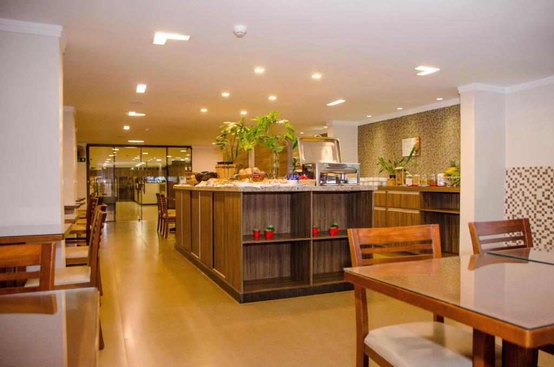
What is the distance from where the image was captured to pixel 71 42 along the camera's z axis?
3951mm

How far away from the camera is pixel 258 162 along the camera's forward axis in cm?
947

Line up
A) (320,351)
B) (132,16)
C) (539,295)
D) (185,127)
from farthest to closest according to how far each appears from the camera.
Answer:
1. (185,127)
2. (132,16)
3. (320,351)
4. (539,295)

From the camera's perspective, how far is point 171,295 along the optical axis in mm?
3982

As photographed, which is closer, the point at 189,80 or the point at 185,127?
the point at 189,80

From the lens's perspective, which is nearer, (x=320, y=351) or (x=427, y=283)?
(x=427, y=283)

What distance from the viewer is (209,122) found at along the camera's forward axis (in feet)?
29.8

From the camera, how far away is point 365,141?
8.94 m

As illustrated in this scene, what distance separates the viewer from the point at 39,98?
3.55 m

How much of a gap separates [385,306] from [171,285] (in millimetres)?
2265

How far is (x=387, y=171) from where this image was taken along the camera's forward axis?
27.0ft

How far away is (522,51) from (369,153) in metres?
4.60

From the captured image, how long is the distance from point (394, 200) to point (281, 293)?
3.64 m

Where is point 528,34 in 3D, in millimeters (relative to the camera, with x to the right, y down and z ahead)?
(2380, -1409, 3793)

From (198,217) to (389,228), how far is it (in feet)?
12.1

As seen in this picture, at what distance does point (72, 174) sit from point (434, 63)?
617 cm

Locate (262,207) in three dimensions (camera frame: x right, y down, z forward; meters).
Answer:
(-0.16, 0.25, 4.19)

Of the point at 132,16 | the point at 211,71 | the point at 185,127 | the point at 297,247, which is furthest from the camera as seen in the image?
the point at 185,127

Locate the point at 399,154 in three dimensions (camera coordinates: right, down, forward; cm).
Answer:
(243, -58, 795)

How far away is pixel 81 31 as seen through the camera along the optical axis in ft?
12.1

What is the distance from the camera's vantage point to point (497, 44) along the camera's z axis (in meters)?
4.04

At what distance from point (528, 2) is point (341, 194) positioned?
94.0 inches

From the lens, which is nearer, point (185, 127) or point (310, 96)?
point (310, 96)
